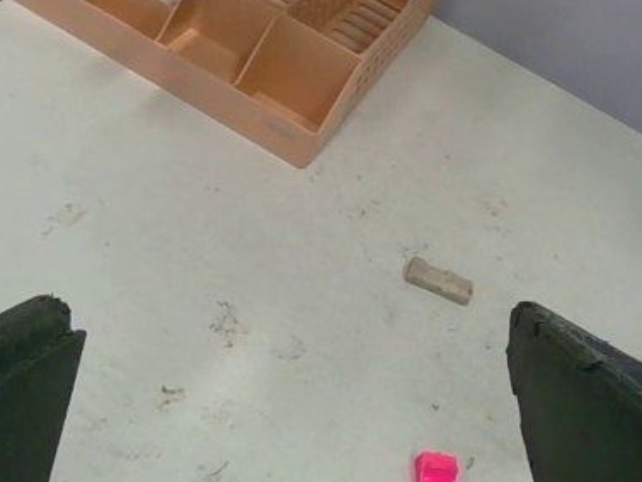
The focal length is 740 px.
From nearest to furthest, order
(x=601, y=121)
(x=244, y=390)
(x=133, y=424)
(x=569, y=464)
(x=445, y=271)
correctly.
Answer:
(x=569, y=464), (x=133, y=424), (x=244, y=390), (x=445, y=271), (x=601, y=121)

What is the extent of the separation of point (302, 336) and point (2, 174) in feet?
0.83

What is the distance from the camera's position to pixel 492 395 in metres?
0.55

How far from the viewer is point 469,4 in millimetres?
902

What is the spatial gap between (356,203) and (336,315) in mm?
122

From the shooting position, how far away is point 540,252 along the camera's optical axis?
666 millimetres

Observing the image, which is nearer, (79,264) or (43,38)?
(79,264)

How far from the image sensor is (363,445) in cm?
49.5

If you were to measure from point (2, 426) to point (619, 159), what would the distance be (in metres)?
0.79

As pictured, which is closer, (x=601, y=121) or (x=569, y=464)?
(x=569, y=464)

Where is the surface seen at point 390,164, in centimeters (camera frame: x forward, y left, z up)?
(68.2, -6.4, 7.1)

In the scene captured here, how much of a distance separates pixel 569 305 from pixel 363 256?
187 millimetres

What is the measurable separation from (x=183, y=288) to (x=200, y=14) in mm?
268

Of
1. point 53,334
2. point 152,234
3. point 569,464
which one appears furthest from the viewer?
point 152,234

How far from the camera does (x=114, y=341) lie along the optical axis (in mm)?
487

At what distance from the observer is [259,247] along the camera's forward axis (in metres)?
0.57

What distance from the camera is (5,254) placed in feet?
1.65

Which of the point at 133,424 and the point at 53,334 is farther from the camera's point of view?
the point at 133,424

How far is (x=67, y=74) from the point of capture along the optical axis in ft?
2.07

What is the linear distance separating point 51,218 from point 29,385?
0.44 metres

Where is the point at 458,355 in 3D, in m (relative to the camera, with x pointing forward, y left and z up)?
(0.565, -0.105, -0.087)

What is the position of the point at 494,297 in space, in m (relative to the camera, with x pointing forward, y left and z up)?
(0.615, -0.144, -0.046)

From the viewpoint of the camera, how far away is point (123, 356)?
48.2 centimetres
